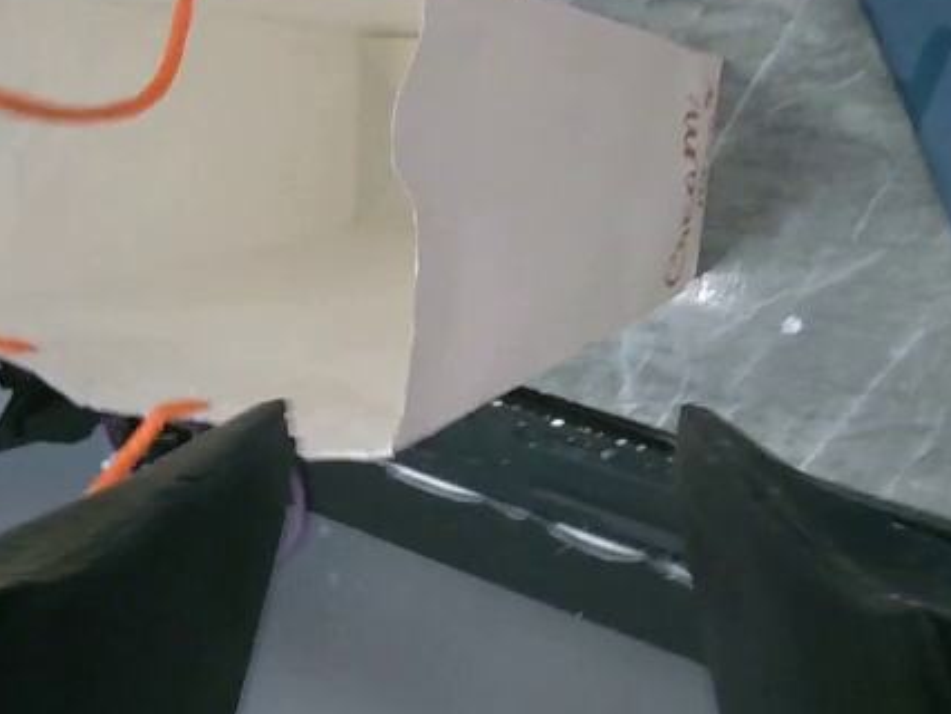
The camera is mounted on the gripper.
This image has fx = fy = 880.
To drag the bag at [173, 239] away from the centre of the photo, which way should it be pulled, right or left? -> Left
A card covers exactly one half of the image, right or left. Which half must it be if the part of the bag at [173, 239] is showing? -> Right
